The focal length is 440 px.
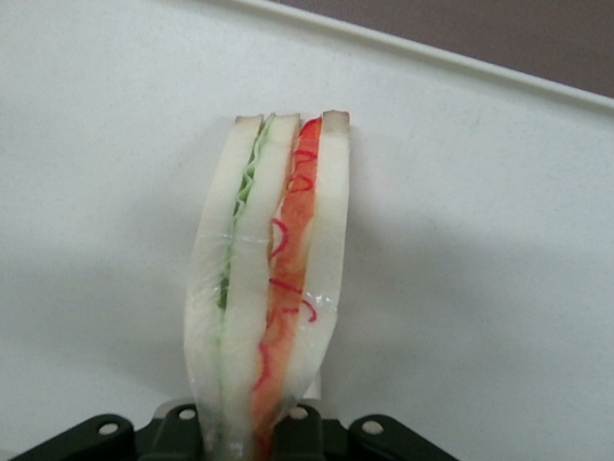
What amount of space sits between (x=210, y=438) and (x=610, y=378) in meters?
0.206

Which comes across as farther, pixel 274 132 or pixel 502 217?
pixel 502 217

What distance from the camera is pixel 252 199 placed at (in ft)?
0.442

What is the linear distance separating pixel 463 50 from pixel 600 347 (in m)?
0.155

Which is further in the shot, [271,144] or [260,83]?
[260,83]

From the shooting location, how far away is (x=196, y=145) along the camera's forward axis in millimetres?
199

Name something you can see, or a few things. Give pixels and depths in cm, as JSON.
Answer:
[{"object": "tray", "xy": [58, 185], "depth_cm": 20.3}, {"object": "sandwich", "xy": [269, 289], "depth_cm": 12.2}]

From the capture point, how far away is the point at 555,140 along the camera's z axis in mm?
198

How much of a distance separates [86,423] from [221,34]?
0.516 ft

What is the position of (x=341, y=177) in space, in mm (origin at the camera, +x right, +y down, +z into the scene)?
(11, -17, 143)

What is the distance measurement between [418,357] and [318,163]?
0.404 ft

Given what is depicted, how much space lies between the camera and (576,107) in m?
0.195

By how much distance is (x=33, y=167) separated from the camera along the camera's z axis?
0.660ft

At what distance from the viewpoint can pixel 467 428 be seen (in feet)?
0.741

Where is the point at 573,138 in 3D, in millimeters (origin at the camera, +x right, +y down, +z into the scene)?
(116, -40, 198)

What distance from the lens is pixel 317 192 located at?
13.8cm

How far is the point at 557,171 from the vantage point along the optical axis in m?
0.201

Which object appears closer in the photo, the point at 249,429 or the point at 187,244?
the point at 249,429
